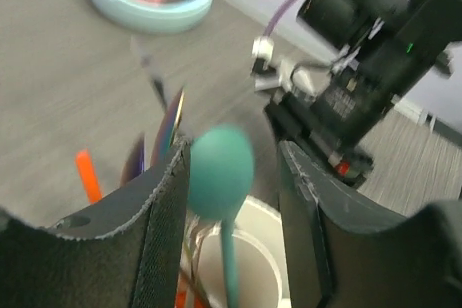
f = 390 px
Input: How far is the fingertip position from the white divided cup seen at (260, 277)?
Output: 12.0 cm.
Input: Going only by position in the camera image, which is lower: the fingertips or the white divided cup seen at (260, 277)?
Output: The white divided cup seen at (260, 277).
